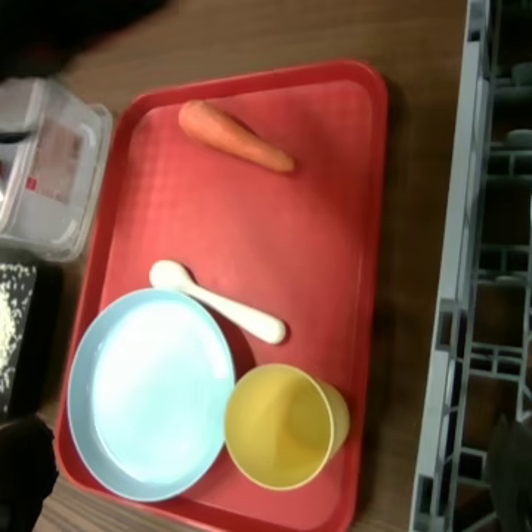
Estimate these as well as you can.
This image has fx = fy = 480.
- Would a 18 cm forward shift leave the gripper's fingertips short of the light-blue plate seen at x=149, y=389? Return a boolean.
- true
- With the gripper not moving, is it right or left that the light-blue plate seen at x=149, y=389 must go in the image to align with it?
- right
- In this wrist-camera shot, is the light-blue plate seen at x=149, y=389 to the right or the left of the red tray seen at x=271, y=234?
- left
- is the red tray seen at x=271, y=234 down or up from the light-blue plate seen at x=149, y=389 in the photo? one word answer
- up
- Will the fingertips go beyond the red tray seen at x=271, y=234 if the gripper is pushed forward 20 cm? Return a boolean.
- false
